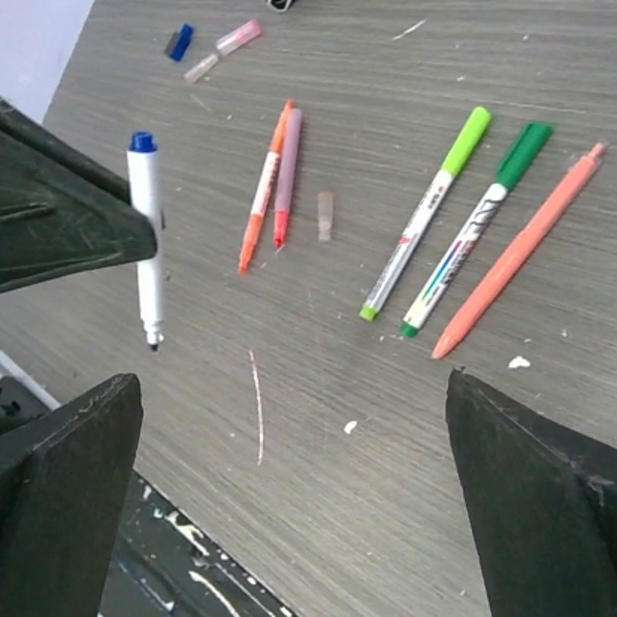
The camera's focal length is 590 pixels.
Quick one, camera's view: which side of the green pen cap at (535, 133) is closer to the gripper, right or left?
Answer: left
If things can only be pushed leftward in the camera's view, which of the green pen cap at (535, 133) or the pink pen at (290, 148) should be pushed to widen the gap between them?
Answer: the pink pen
